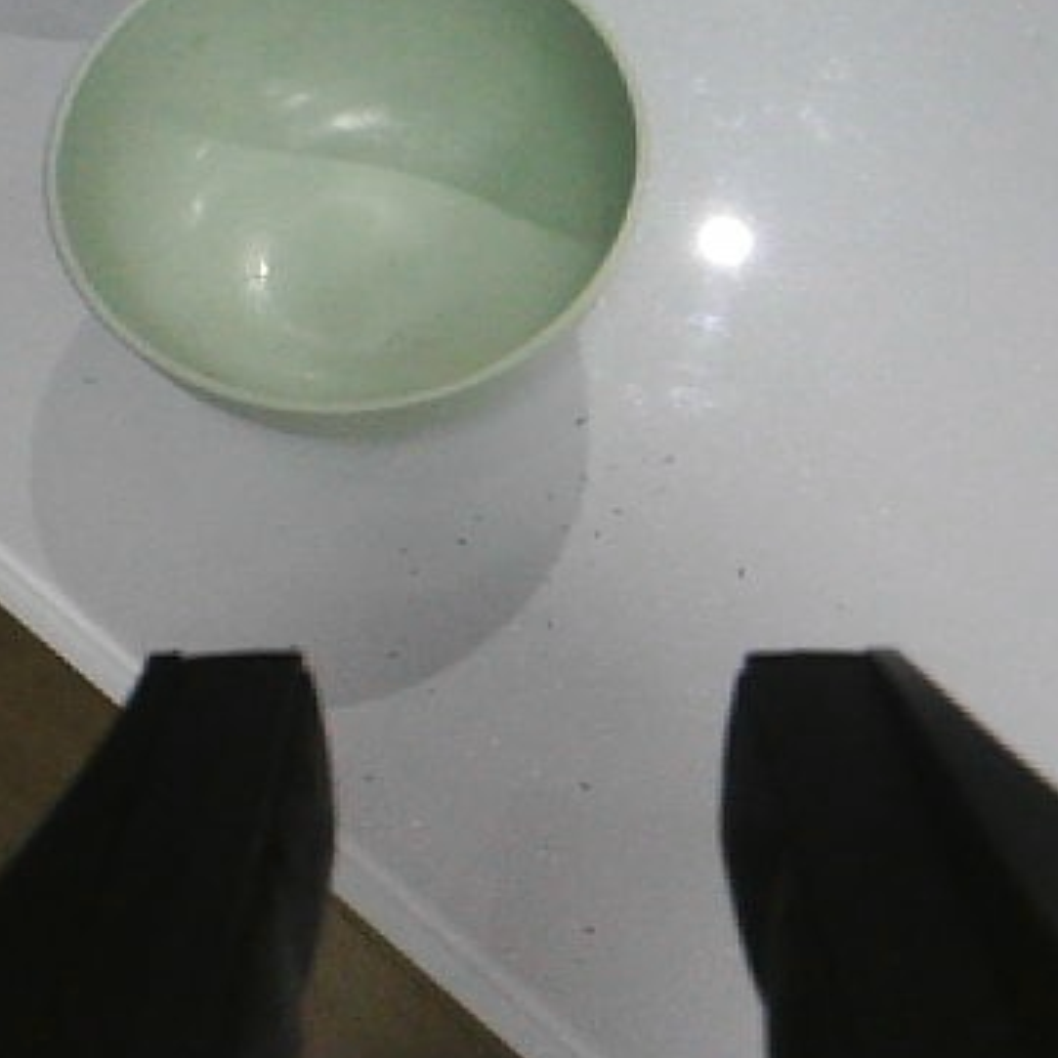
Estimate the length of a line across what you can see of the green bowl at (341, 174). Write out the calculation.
Physical size: about 12.8 cm
Edges: (51, 167), (634, 167)
Size in the image = 634 - 51 = 583 px
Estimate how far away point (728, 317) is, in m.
0.371
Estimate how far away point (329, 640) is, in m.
0.334
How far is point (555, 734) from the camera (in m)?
0.324
